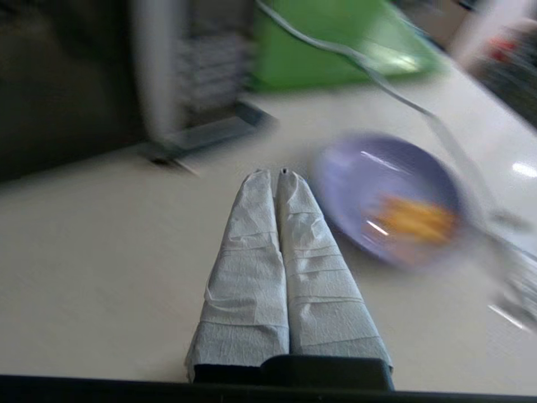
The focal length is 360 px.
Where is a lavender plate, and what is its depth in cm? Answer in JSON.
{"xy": [373, 167], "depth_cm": 49.7}
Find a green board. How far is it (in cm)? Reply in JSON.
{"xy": [363, 24], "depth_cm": 69.4}
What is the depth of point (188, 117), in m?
0.417
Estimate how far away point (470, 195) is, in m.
0.494
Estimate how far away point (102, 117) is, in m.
0.364
